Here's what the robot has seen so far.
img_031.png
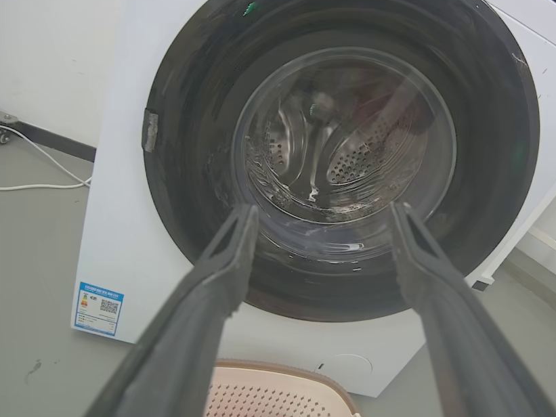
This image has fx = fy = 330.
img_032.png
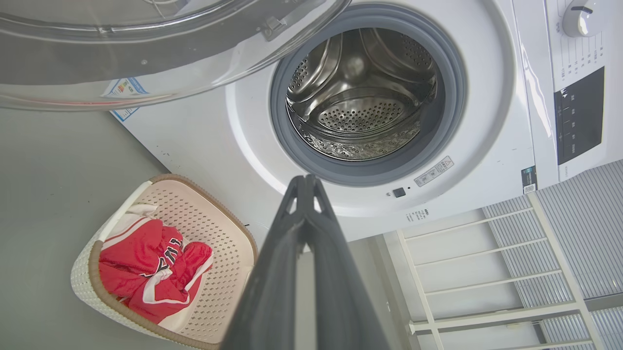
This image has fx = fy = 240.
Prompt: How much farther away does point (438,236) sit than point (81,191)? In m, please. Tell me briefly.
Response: Something like 1.346m.

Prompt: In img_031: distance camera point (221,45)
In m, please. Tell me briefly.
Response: Close to 0.364m.

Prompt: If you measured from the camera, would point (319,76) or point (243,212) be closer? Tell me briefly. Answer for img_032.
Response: Should be point (243,212).

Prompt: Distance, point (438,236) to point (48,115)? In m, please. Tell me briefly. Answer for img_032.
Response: About 2.083m apart.

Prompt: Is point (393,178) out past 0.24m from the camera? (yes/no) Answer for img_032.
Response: Yes.

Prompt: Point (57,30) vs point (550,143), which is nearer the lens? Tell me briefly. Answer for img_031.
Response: Closer: point (550,143)

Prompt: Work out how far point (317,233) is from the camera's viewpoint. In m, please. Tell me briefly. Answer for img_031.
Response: It's roughly 0.547m from the lens.

